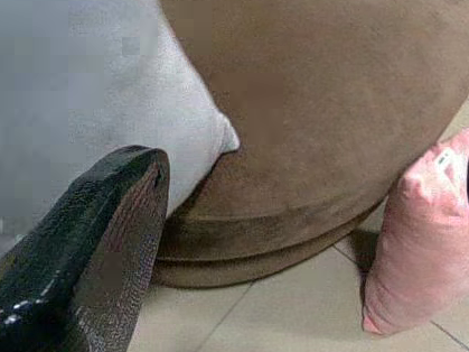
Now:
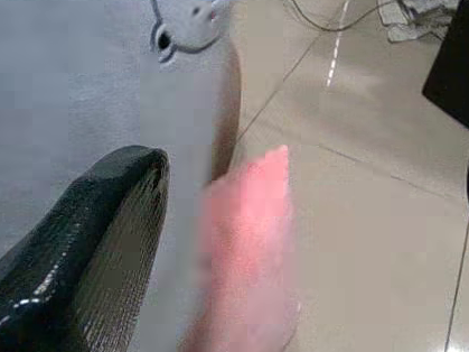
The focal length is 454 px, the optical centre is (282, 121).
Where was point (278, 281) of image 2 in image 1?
out of view
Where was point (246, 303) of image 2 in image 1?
out of view
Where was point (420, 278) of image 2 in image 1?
out of view
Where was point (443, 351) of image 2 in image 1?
out of view
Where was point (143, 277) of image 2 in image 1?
on the gripper
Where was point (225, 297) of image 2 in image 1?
out of view
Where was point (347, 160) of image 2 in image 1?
out of view
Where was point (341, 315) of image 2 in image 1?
out of view
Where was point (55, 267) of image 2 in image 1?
on the gripper
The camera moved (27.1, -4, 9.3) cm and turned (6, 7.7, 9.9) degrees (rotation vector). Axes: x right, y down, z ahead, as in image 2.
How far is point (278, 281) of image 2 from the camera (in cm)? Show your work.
Match in image 1: out of view, so can't triangulate
Depth ≈ 59.3 cm
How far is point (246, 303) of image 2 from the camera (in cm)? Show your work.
Match in image 1: out of view, so can't triangulate
Depth ≈ 55.6 cm
